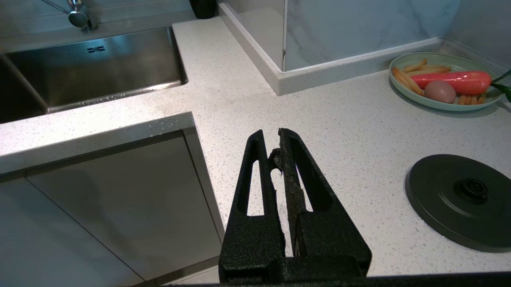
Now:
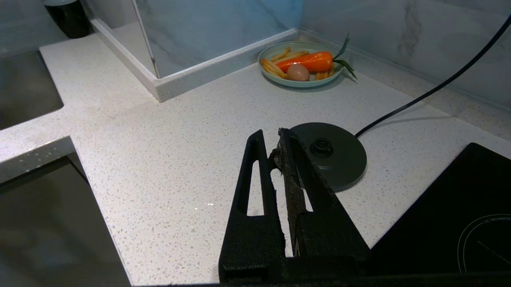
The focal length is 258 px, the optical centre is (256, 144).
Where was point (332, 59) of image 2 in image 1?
[490, 83]
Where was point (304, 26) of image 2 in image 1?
[451, 37]
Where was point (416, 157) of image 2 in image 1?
out of view
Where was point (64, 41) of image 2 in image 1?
[193, 20]
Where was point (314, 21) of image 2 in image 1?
[467, 32]
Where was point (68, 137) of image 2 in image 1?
[190, 113]
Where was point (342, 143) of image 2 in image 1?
[501, 192]
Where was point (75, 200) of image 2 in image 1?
[177, 170]
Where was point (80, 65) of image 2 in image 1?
[204, 45]
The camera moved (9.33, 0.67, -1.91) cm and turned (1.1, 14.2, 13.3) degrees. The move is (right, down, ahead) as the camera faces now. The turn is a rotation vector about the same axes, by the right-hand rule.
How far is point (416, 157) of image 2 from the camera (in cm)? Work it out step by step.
In image 1: out of view, so can't triangulate
Estimated depth ≈ 41.1 cm
